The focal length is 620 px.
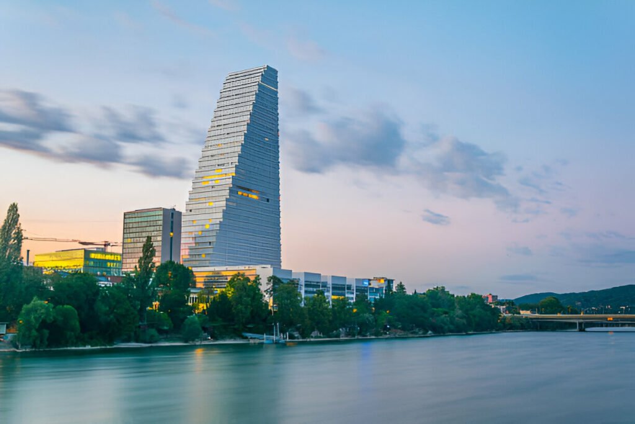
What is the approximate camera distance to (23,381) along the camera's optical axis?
2370 inches

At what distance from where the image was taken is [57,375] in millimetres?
66438

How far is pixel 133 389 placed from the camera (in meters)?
57.2

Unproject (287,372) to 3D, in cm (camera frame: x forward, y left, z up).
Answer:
(7456, 361, -1929)

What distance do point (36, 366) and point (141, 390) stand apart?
2417 cm

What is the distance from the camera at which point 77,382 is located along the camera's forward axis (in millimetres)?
61844

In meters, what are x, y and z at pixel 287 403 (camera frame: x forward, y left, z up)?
(50.41, 2.44, -15.56)

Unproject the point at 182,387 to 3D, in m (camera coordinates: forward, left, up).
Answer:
(59.62, 12.95, -16.80)

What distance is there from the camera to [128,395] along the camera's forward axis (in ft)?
176

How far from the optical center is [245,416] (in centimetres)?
4438

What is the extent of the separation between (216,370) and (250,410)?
29880mm

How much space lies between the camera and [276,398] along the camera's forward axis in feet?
174

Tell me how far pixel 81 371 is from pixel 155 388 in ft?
57.9

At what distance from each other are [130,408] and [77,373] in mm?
25687

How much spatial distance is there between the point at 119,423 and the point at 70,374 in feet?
99.2

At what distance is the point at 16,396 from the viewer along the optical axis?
169 feet

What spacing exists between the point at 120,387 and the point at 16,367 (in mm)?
22278

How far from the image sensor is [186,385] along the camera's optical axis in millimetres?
60531
